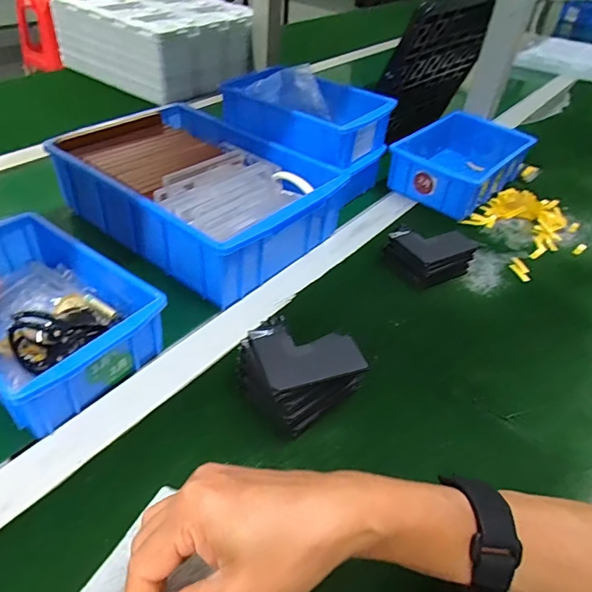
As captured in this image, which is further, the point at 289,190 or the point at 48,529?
the point at 289,190

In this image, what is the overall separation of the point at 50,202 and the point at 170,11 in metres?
0.524

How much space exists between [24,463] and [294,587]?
22.7 cm

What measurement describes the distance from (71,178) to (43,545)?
0.390m

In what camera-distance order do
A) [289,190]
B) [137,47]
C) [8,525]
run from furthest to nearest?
[137,47] → [289,190] → [8,525]

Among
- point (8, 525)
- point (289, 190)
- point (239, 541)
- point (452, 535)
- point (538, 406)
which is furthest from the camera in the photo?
point (289, 190)

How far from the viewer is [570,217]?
0.660 m

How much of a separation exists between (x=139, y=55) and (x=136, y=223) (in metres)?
0.477

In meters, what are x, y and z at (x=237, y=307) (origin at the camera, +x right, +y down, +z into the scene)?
(-0.059, 0.012, 0.480)

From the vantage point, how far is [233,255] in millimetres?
436

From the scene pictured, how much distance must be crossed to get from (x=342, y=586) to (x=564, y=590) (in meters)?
0.119

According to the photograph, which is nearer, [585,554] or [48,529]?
[585,554]

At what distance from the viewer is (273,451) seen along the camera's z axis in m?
0.359

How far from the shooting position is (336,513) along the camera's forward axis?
0.228 metres

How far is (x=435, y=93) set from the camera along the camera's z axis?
0.792m

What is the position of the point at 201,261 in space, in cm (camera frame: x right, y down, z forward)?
(-8.8, -3.2, 44.7)

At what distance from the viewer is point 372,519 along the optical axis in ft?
0.758

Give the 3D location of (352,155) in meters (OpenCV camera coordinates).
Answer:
(0.069, -0.171, 0.580)

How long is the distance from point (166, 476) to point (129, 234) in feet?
0.900

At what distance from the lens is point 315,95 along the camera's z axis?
2.095 feet

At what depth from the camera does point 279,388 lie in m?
0.341

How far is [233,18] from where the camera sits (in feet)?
2.959
